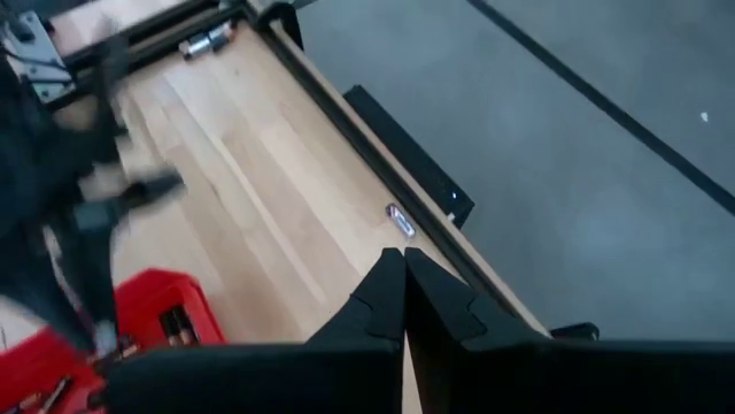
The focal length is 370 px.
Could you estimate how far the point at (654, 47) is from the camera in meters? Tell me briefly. It's 1.8 metres away.
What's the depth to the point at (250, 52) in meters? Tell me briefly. Somewhere near 0.6 metres.
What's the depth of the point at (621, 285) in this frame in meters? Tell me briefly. The depth is 1.3 metres.
